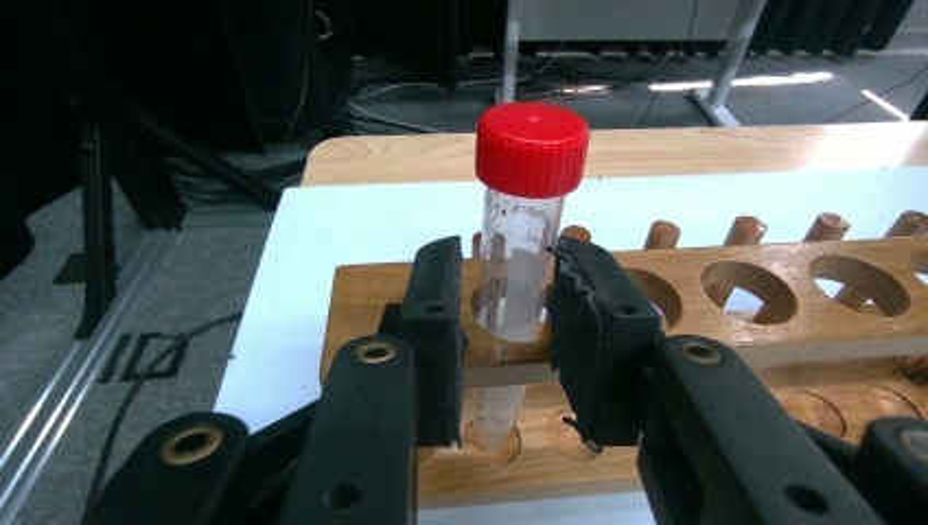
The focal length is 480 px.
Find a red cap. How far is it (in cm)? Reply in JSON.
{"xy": [532, 136], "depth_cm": 7.4}
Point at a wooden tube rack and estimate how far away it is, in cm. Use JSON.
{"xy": [837, 355], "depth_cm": 11.7}
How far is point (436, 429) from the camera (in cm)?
8.1
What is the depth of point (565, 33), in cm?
151.8
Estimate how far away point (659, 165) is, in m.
0.354
